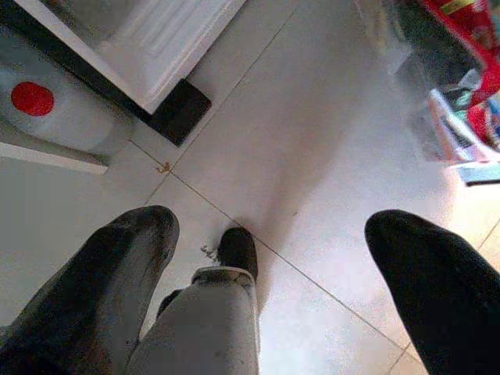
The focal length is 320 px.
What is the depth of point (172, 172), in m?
0.625
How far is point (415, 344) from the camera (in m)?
0.080
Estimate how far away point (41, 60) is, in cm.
40.3
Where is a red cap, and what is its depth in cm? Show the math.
Location: (33, 99)
Edges: (26, 113), (38, 84)
Apparent span = sqrt((38 - 26)^2 + (113 - 84)^2) = 31 px
True span: about 4.0 cm
Distance = focal length * true span / apparent span = 320 * 4.0 / 31 = 41.3 cm
